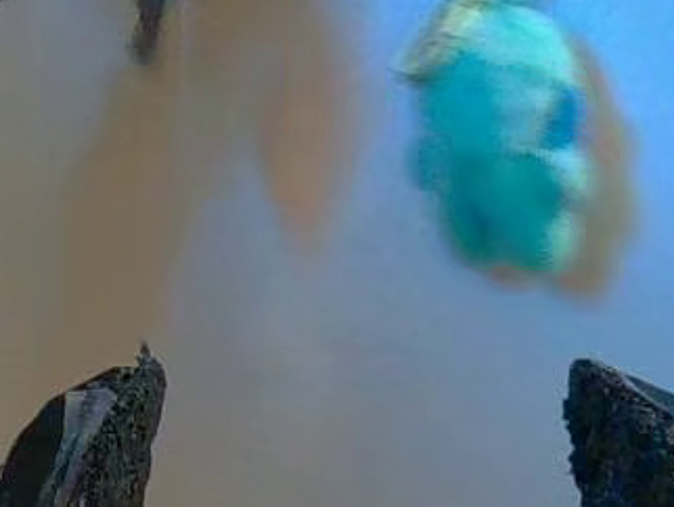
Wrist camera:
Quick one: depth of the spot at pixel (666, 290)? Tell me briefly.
Roughly 29.2 cm from the viewpoint.
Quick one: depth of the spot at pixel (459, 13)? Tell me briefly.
Roughly 30.9 cm from the viewpoint.
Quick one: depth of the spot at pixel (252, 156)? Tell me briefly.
Roughly 38.6 cm from the viewpoint.
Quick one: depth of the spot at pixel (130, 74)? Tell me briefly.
Roughly 40.3 cm from the viewpoint.
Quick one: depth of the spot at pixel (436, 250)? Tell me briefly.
Roughly 33.9 cm from the viewpoint.
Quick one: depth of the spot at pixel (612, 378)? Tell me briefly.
Roughly 10.8 cm from the viewpoint.
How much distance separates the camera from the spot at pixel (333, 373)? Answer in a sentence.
It's roughly 39.9 cm from the lens.
